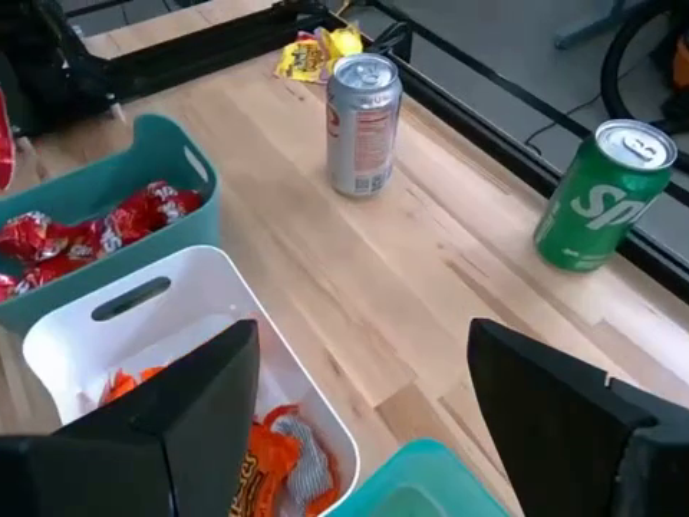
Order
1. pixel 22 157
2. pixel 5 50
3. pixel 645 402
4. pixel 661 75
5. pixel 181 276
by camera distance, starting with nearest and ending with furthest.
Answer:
pixel 645 402 < pixel 181 276 < pixel 5 50 < pixel 22 157 < pixel 661 75

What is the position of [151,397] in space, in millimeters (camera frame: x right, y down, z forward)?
(-28, 20, 67)

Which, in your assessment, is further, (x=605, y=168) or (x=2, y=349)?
(x=2, y=349)

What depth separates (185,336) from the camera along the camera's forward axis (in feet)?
1.196

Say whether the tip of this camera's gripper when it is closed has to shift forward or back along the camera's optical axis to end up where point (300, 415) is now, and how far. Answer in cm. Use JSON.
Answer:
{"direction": "forward", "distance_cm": 20.2}

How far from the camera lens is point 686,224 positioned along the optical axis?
1.593m

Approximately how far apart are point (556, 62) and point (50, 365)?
2.350 meters

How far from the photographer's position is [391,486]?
0.963 feet

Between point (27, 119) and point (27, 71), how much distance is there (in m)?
0.054

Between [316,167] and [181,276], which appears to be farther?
[316,167]

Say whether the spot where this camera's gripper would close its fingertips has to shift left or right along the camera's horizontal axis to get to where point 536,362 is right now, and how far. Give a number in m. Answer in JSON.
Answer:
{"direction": "right", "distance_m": 0.027}

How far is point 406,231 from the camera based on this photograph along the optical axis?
17.56 inches

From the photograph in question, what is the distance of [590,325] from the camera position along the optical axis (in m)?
0.390

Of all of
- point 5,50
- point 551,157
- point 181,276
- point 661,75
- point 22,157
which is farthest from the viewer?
point 661,75

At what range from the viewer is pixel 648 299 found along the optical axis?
0.406m

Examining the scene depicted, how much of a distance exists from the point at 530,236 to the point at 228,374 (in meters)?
0.415

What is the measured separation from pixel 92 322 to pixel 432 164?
360 millimetres

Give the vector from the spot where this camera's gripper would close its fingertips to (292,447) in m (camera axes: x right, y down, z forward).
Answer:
(-0.040, 0.101, 0.184)

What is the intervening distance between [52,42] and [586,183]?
53.3 cm

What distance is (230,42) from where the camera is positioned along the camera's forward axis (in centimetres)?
62.3

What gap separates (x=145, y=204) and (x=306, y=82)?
0.286 meters

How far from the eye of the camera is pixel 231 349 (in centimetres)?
8.7

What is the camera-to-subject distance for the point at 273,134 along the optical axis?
0.531 meters

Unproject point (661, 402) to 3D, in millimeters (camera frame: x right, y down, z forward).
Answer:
(45, 21, 68)

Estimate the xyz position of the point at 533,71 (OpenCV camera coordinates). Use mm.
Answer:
(830, -825, 2075)

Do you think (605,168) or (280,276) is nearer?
(605,168)

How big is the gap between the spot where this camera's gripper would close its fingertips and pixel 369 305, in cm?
28.8
